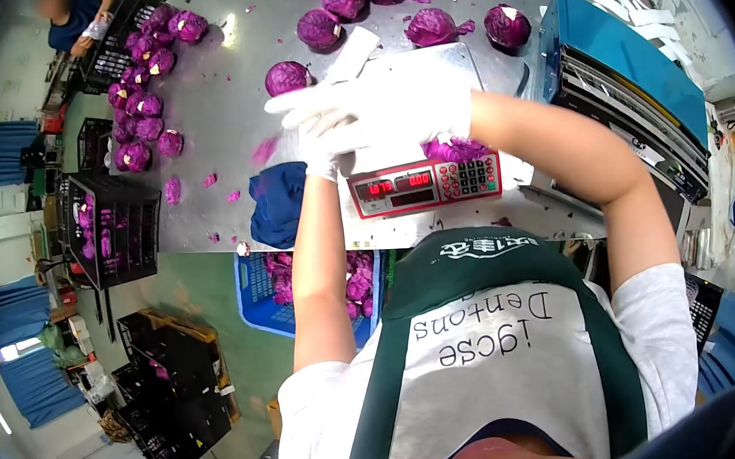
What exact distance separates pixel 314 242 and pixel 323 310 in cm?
10.1

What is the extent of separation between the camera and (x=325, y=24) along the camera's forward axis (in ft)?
1.63

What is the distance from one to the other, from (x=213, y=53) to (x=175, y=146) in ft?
1.10

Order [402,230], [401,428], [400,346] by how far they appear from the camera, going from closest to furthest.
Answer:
1. [401,428]
2. [400,346]
3. [402,230]

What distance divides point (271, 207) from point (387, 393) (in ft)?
1.73

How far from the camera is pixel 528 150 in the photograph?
20.0 centimetres

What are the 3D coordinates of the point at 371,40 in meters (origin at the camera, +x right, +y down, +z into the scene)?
(0.012, -0.356, 0.432)

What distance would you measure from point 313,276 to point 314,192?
128mm

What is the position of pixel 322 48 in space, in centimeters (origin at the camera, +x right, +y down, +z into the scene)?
(-10.4, -44.5, 56.4)

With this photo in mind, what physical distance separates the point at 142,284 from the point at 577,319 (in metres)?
2.98

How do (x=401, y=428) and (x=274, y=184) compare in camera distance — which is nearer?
(x=401, y=428)

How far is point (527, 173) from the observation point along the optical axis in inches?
20.04

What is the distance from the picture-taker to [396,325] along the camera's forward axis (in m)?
0.26

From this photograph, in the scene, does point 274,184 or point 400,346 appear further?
point 274,184

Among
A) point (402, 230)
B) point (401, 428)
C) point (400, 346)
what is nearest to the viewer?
point (401, 428)

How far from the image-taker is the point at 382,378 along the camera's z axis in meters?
0.22

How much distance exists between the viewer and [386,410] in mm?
194

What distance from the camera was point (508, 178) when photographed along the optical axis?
0.52 metres

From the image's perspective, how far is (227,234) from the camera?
726mm

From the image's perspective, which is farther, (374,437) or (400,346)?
(400,346)

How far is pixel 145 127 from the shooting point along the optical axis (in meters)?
0.69

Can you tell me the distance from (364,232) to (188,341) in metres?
1.85

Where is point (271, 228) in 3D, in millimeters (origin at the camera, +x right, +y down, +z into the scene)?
(-241, -4, 665)
